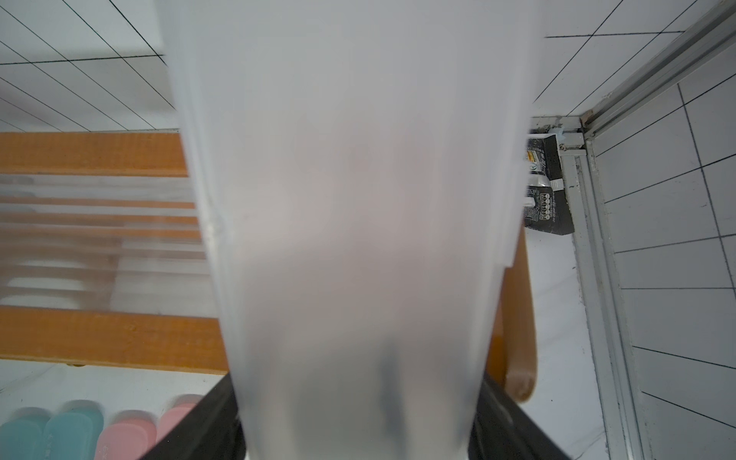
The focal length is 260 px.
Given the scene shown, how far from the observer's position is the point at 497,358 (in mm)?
94

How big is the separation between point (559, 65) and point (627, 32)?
0.06 metres

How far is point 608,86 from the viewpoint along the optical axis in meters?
0.39

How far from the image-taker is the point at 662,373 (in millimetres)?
351

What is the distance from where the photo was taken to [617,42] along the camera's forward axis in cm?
31.0

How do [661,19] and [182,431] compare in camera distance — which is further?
[661,19]

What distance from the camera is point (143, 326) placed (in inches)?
4.48

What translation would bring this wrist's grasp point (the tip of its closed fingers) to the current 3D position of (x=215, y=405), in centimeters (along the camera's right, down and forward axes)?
(-4.1, -0.5, -2.4)

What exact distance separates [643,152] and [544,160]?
0.13 m

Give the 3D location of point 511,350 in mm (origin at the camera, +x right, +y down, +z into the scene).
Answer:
(52, 39, 89)

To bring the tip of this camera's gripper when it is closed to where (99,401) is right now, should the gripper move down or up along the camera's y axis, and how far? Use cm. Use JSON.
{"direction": "down", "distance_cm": 18.4}

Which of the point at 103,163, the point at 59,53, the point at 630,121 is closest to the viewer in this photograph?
the point at 103,163

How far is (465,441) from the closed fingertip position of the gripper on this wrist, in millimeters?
37

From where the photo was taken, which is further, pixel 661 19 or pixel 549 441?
pixel 661 19

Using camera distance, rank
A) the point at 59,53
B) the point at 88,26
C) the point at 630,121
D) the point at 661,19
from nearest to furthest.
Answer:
1. the point at 661,19
2. the point at 88,26
3. the point at 59,53
4. the point at 630,121

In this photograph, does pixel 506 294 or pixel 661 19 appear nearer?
pixel 506 294

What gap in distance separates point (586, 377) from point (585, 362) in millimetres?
17

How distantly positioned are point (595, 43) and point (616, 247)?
0.947ft

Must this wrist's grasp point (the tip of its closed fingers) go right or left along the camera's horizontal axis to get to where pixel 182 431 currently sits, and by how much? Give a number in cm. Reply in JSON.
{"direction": "left", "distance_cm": 4.4}

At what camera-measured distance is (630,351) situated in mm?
371

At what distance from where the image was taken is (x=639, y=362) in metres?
0.36

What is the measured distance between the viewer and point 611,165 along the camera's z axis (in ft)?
1.40

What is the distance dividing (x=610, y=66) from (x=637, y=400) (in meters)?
0.43

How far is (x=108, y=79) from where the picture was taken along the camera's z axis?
0.40m

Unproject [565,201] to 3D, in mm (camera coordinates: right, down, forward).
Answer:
(309, -39, 384)

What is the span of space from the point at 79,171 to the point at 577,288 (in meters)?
0.55

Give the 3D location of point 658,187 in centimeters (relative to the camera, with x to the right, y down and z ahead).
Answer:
(42.4, -5.7, 36.4)
